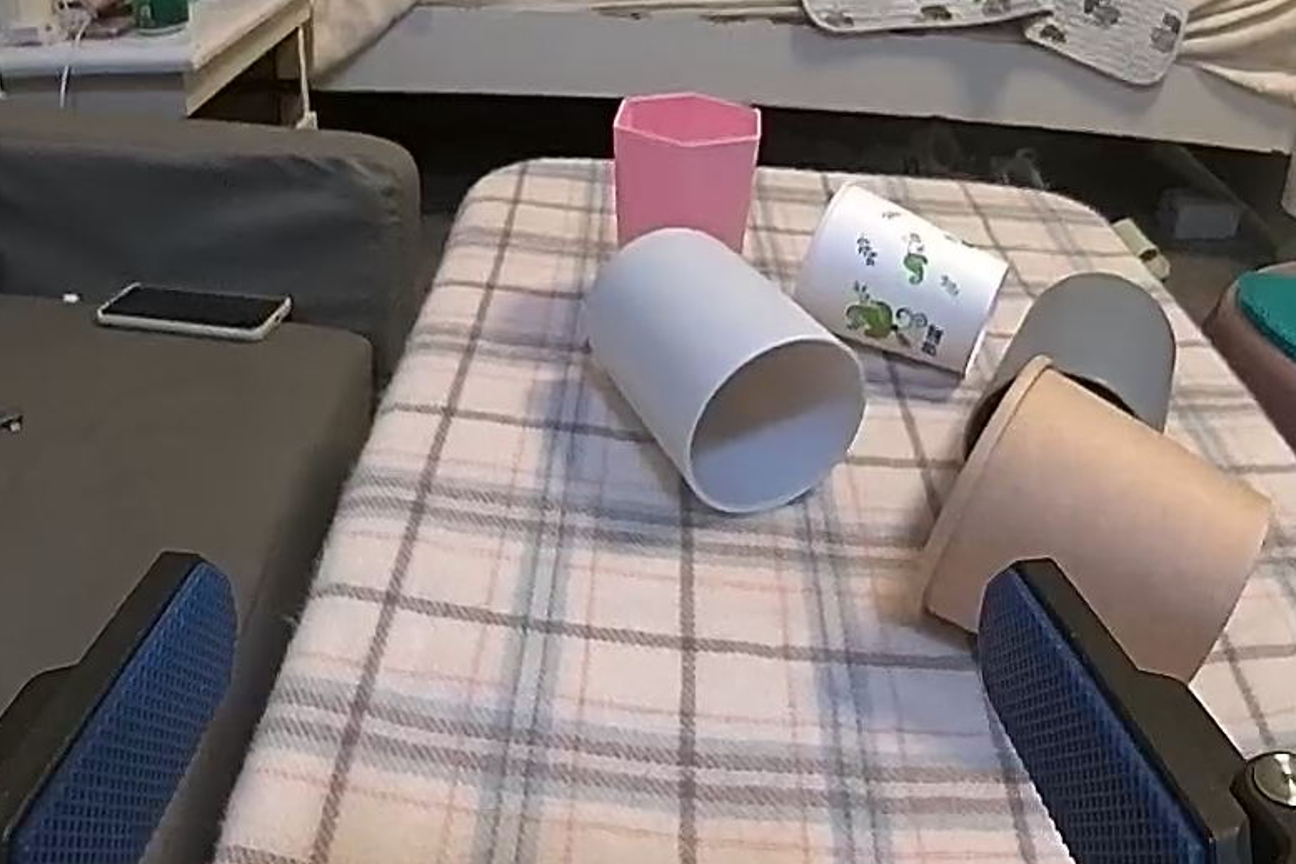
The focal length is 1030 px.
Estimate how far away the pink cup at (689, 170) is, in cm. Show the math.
Physical size ≈ 5.8 cm
Endpoints: (615, 166), (753, 174)
Size in the image = √((753 - 615)² + (174 - 166)²) = 138 px
Distance from the camera = focal length × physical size / size in the image = 1030 × 5.8 / 138 = 43.3 cm
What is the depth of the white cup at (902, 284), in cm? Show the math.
Physical size ≈ 8.1 cm
Endpoints: (813, 240), (985, 326)
Size in the image = √((985 - 813)² + (326 - 240)²) = 192 px
Distance from the camera = focal length × physical size / size in the image = 1030 × 8.1 / 192 = 43.5 cm
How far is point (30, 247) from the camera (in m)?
0.84
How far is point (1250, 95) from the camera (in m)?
1.46
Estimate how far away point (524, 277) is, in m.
0.50
